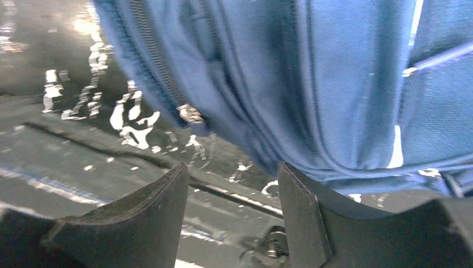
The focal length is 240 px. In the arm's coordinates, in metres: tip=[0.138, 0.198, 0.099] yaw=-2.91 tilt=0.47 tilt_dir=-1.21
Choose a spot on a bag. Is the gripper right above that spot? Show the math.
Bag: at (327, 83)
Going straight down, the gripper lands at: (233, 117)
Offset right in the picture ≈ 0.052 m
Offset up in the picture ≈ 0.052 m
Picture right, in the arm's axes = (cos(yaw), sin(yaw)) = (cos(-2.91), sin(-2.91)) = (-0.973, -0.230)
Picture up, in the arm's axes = (-sin(yaw), cos(yaw)) = (0.230, -0.973)
Move = offset right × picture right + offset up × picture up = 0.052 × (-0.973, -0.230) + 0.052 × (0.230, -0.973) = (-0.039, -0.063) m
Target = tip + move = (0.138, 0.198) + (-0.039, -0.063) = (0.099, 0.135) m
Distance to move = √((-0.039)² + (-0.063)²) = 0.074 m
Lined up (within 0.02 m)? 0.074 ≥ 0.02, so no
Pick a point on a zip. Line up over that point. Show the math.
Zip: at (191, 115)
Going straight down, the gripper lands at: (233, 117)
Offset right in the picture ≈ -0.020 m
Offset up in the picture ≈ 0.029 m
Picture right, in the arm's axes = (cos(yaw), sin(yaw)) = (cos(-2.91), sin(-2.91)) = (-0.973, -0.230)
Picture up, in the arm's axes = (-sin(yaw), cos(yaw)) = (0.230, -0.973)
Move = offset right × picture right + offset up × picture up = -0.020 × (-0.973, -0.230) + 0.029 × (0.230, -0.973) = (0.026, -0.024) m
Target = tip + move = (0.138, 0.198) + (0.026, -0.024) = (0.164, 0.174) m
Distance to move = √(0.026² + (-0.024)²) = 0.035 m
Lined up before the move (within 0.02 m)? 0.035 ≥ 0.02, so no
